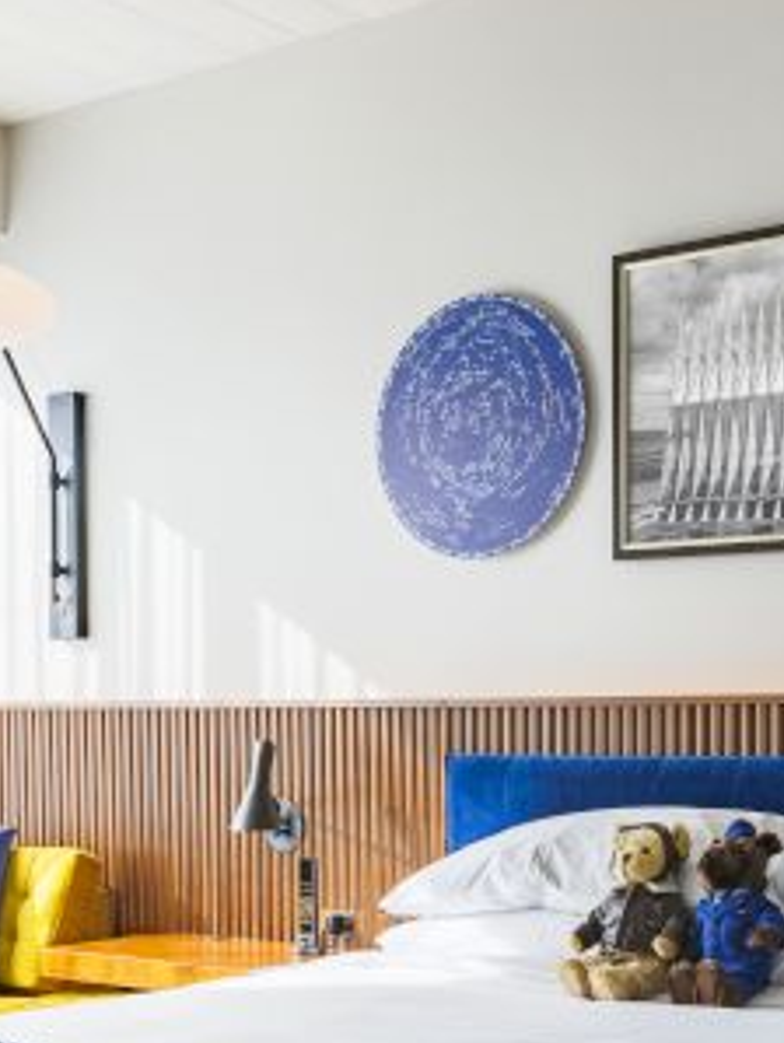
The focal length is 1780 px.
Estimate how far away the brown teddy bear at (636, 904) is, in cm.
292.4
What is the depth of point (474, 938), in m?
3.18
